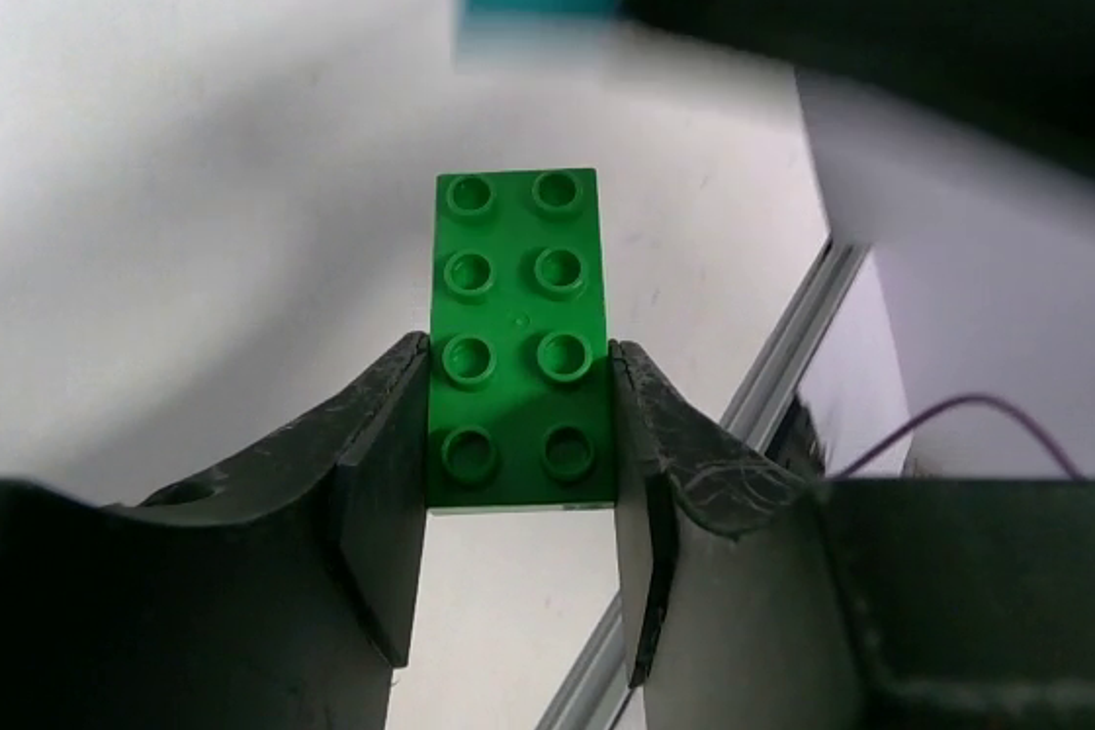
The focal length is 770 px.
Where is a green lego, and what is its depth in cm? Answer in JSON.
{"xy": [521, 437], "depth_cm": 13.0}
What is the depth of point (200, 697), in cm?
5.6
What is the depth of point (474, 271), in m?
0.143
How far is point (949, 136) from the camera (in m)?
0.089
